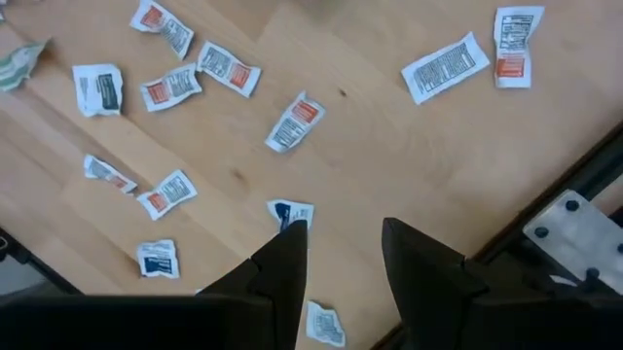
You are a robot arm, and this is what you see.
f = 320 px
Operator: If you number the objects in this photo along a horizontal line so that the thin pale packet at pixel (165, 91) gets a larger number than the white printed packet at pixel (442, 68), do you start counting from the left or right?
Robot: Right
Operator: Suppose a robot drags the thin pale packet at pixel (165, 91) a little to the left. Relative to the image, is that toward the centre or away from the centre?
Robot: Away from the centre
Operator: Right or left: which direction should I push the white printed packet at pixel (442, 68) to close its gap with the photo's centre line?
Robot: Left
